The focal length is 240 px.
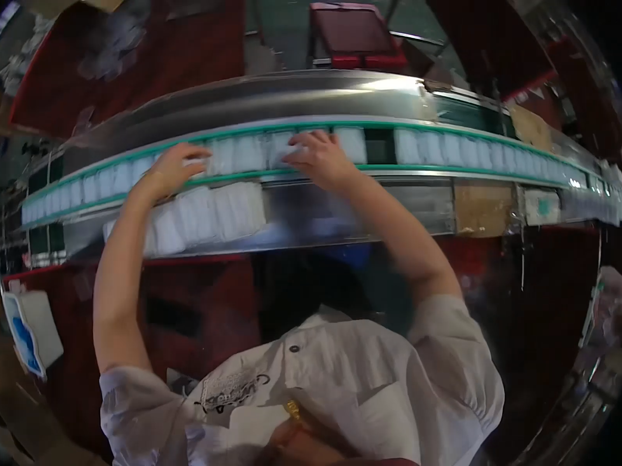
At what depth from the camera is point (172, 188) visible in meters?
0.30

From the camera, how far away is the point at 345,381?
19.6 centimetres

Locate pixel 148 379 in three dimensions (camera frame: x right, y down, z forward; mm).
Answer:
(-183, 171, 189)

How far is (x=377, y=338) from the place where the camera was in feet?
0.77

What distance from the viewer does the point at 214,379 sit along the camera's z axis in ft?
0.73

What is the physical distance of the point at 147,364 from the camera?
217mm

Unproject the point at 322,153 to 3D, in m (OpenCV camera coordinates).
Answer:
(0.020, -0.125, 0.364)

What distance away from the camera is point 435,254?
316 mm

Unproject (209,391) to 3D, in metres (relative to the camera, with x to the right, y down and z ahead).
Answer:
(-0.108, 0.177, 0.205)

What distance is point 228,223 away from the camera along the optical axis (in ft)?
1.15

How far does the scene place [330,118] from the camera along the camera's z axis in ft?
1.42

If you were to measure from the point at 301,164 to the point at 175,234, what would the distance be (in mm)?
235

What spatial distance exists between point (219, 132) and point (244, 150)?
0.208 feet

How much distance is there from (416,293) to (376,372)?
0.16m

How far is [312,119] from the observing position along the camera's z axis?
0.43m

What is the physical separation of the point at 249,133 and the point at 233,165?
69 mm
